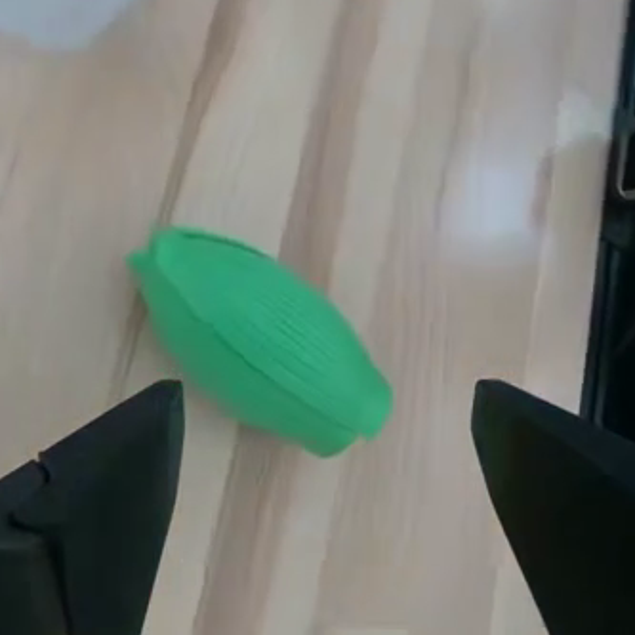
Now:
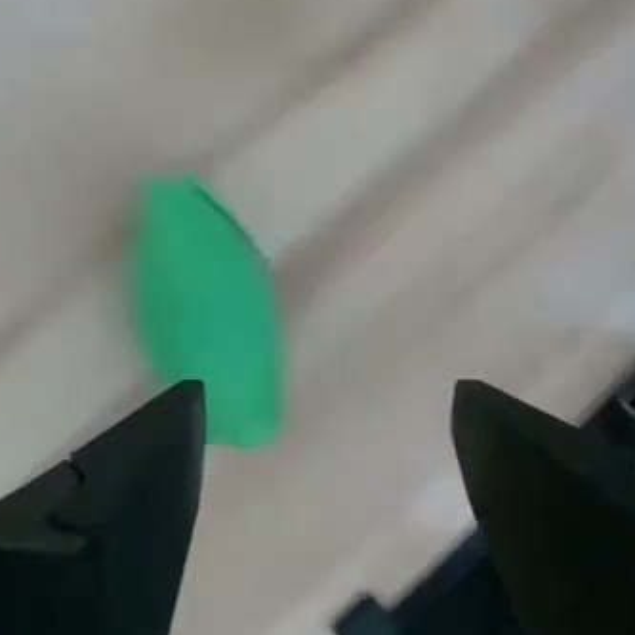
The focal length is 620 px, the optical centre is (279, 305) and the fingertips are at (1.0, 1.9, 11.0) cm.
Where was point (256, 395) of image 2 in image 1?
[355, 370]
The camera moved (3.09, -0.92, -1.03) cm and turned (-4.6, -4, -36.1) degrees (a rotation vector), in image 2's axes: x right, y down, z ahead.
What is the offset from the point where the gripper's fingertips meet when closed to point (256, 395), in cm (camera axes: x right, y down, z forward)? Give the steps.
Same point in image 1: (355, 370)
Lens distortion: small
Without the rotation = (355, 370) rotated by (4.6, 4, 36.1) degrees = (358, 369)
Disparity in x = 358 − 256 = 102 px
Pixels from centre = 358 − 279 = 79 px
Depth = (focal length × move right − pixels from centre × move ahead) ÷ disparity = (620 × 3.09 − 79 × (-1.03)) ÷ 102 = (1915.8 − (-81.37)) ÷ 102 = 1997.17 ÷ 102 = 19.6 cm
Right of the camera = (x − centre x) × depth ÷ focal length = (256 − 279) × 19.6 ÷ 620 = -0.7 cm
Down from the camera = (y − centre y) × depth ÷ focal length = (395 − 305) × 19.6 ÷ 620 = 2.8 cm
From the fingertips = (right, down, depth) − fingertips = (-0.7, 2.8, 19.6) − (1.0, 1.9, 11.0) = (-1.7, 0.9, 8.6) cm
Between the fingers? no
